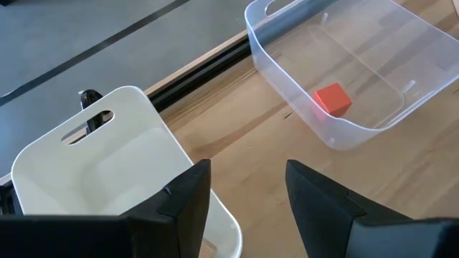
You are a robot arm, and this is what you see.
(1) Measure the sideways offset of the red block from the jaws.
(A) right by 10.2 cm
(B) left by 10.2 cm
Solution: (A) right by 10.2 cm
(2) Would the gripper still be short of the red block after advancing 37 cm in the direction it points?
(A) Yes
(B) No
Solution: (B) No
